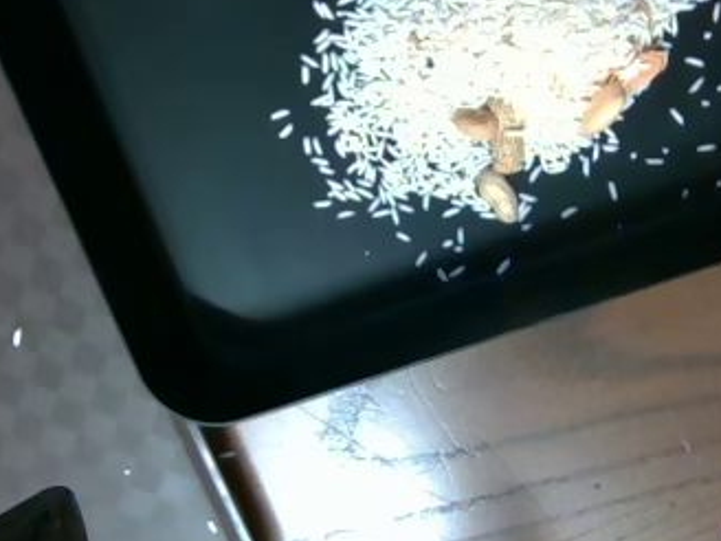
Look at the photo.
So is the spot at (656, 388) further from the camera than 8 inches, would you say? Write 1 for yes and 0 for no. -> 1
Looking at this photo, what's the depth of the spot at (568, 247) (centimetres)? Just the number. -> 25.5
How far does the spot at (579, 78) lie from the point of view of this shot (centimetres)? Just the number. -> 23.2
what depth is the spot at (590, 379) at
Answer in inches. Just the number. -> 10.6
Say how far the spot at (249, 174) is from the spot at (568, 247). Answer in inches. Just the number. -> 4.6
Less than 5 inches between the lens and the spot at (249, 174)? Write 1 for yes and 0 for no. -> 0
